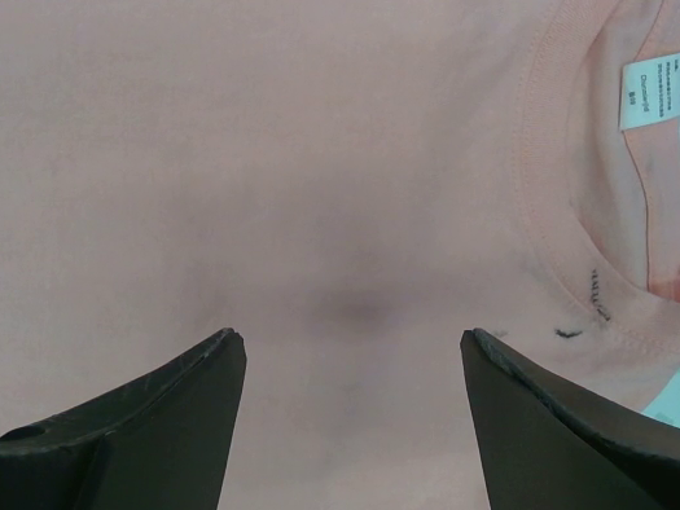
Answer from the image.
Q1. From this vantage point, how far off is pixel 200,447?
A1. I'd estimate 10.7 centimeters.

Q2. How far off is pixel 39,131 from pixel 350,315?
A2. My estimate is 14.4 centimeters.

Q3. Estimate how far pixel 114,363 lies from pixel 500,234 in the physical scene.
A3. About 17.5 centimeters.

Q4. What's the camera depth reading for pixel 368,425?
A4. Approximately 22.8 centimeters.

Q5. How far from the camera would you say pixel 39,131 is?
A5. About 20.4 centimeters from the camera.

Q6. Determine the distance from pixel 228,473 to pixel 200,447.
A6. Looks like 13.6 centimeters.

